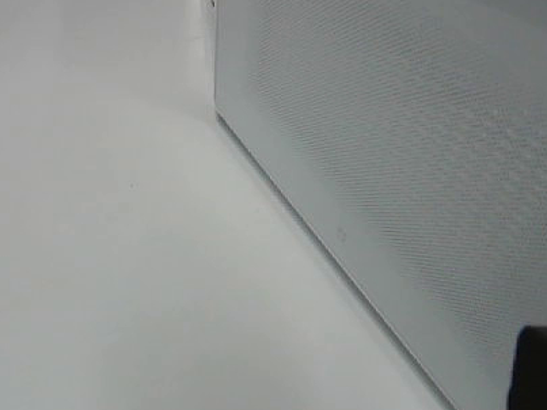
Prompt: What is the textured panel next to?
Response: The textured panel is next to a smooth, plain white surface.

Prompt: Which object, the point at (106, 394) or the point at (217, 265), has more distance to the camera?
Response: point at (217, 265)

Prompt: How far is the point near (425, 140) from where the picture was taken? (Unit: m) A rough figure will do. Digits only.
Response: 0.33

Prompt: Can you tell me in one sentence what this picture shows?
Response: It shows a close-up of a pale panel with a finely dotted texture and a smooth border, beside a plain white surface, with a bit of something black at the right edge.

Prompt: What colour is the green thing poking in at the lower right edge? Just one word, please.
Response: Black

